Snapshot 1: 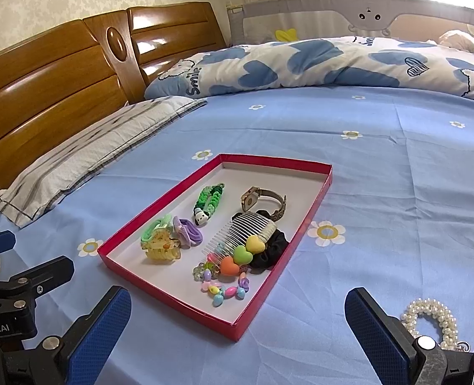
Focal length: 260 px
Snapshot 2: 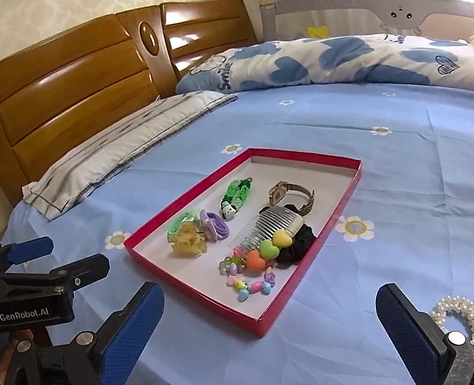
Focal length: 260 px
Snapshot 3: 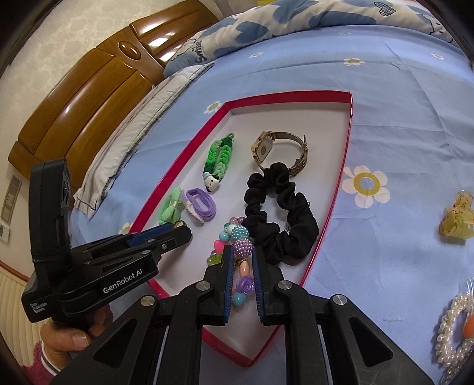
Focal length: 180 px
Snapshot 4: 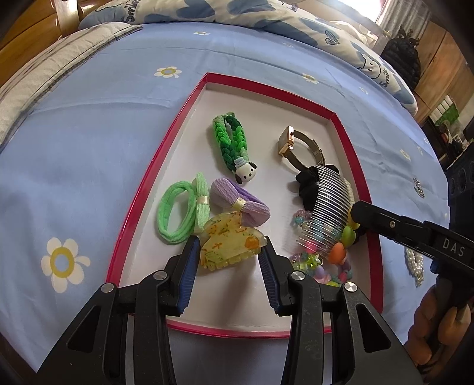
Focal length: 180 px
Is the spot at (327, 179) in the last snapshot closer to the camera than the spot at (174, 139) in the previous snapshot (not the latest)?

yes

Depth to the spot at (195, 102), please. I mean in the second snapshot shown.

approx. 33.5 inches

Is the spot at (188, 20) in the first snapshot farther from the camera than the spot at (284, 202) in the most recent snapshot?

yes

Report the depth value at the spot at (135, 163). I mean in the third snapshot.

approx. 16.5 inches

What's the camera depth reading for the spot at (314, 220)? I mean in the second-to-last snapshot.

approx. 4.9 inches

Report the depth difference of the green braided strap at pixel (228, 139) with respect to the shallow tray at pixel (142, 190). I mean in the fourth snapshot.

approx. 2.1 inches

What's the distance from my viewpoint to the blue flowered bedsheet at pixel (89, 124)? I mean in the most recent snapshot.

approx. 6.6 inches

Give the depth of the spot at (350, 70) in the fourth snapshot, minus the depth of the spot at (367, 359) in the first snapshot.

15.5 inches

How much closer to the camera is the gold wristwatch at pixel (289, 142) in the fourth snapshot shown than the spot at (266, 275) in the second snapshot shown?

2.2 inches

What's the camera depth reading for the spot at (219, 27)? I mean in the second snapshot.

approx. 53.9 inches

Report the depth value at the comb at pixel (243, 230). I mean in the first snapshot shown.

approx. 10.9 inches

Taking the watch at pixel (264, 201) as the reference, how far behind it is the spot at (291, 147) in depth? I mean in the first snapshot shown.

approx. 5.2 inches

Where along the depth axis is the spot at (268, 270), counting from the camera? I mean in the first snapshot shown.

approx. 10.0 inches

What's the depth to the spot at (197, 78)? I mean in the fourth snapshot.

approx. 9.7 inches

